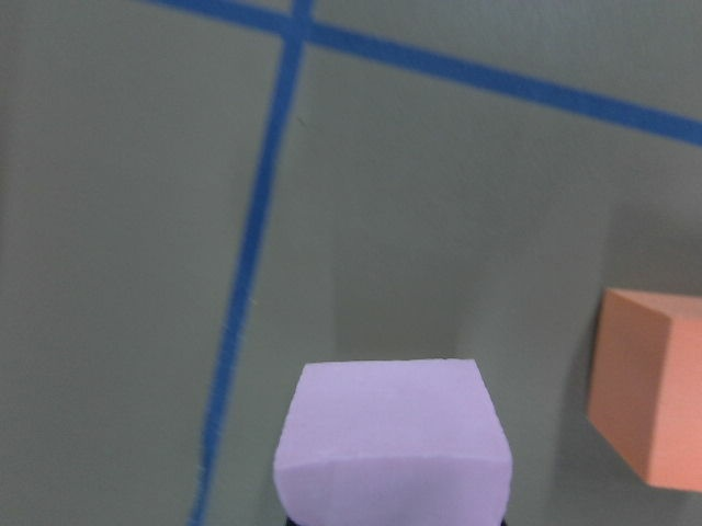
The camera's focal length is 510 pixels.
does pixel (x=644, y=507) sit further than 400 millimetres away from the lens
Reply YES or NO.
NO.
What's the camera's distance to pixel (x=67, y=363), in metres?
0.270 metres.
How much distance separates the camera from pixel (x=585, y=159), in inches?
9.1 inches.
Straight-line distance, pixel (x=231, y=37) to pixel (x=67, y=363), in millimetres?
189 millimetres.
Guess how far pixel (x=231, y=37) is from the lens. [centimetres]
24.0 centimetres.
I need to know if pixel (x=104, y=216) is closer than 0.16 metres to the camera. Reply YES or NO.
NO.
